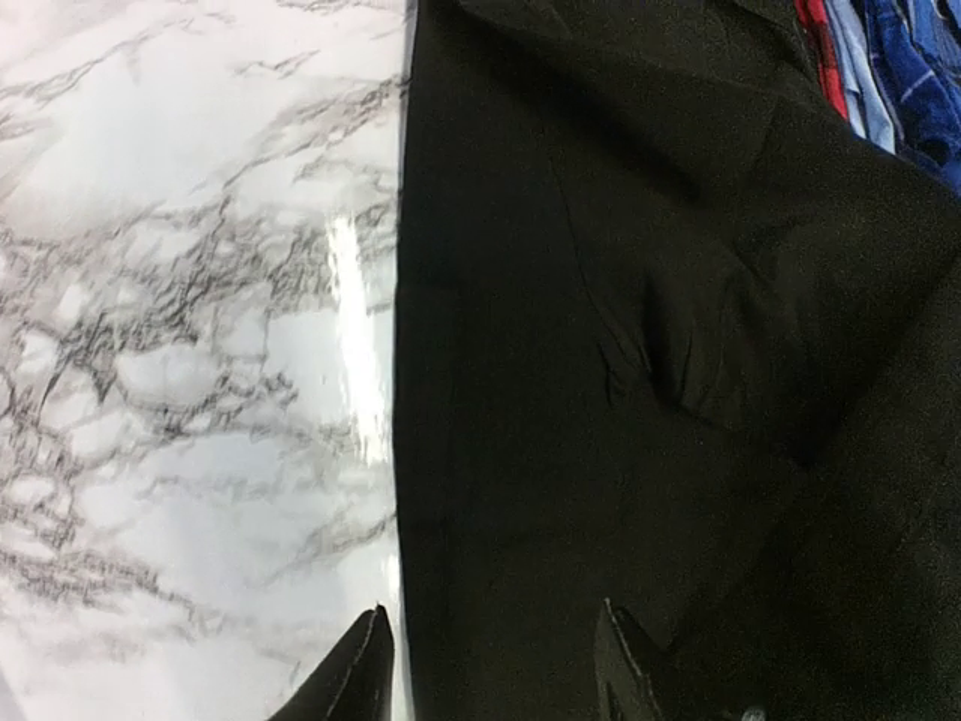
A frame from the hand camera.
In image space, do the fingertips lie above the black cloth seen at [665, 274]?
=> No.
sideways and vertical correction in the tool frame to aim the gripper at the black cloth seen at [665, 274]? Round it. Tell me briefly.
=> You'd move 8 cm to the right and 4 cm up.
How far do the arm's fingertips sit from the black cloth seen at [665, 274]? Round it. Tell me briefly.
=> Distance is 17 cm.
